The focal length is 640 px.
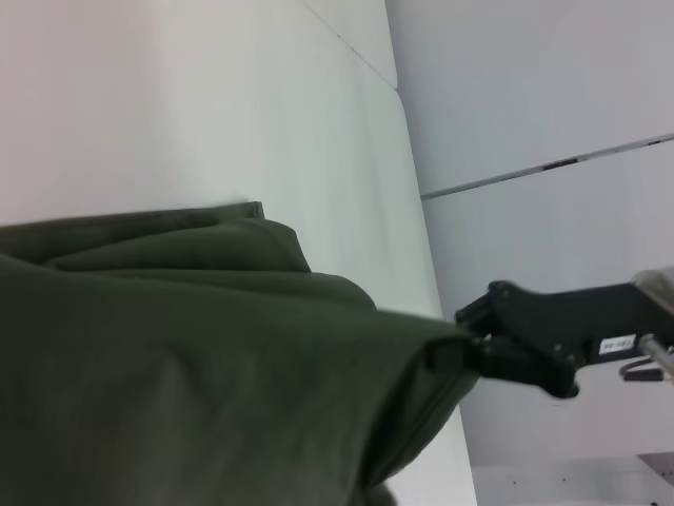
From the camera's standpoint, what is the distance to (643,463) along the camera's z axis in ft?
5.455

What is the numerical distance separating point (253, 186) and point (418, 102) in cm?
50.3

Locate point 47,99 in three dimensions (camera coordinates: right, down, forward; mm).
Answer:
(-119, -67, 274)

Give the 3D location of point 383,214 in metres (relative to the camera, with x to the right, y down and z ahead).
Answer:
(0.058, -0.046, 0.684)

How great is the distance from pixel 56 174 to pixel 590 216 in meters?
0.678

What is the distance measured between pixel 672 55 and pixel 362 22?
14.24 inches

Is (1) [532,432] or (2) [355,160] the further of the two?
(1) [532,432]

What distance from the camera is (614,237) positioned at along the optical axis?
783mm

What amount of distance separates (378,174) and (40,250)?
0.482 metres

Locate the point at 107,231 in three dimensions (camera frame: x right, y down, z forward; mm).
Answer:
(-98, -11, 286)

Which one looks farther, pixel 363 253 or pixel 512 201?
pixel 512 201

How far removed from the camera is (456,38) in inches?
33.37

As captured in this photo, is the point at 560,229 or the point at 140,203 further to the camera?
the point at 560,229

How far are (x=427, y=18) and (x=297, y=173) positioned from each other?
470 millimetres

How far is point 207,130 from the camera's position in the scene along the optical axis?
387 mm

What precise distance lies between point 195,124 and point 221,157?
1.12 inches

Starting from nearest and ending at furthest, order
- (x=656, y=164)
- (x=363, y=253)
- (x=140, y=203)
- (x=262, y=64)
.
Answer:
1. (x=140, y=203)
2. (x=262, y=64)
3. (x=363, y=253)
4. (x=656, y=164)

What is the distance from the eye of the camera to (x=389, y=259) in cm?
67.2

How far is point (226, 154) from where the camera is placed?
0.401 m

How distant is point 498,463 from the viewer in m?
0.850

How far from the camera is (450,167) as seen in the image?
856mm

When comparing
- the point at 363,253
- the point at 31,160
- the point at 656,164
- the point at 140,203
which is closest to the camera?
the point at 31,160

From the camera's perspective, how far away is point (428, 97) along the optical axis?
34.05 inches
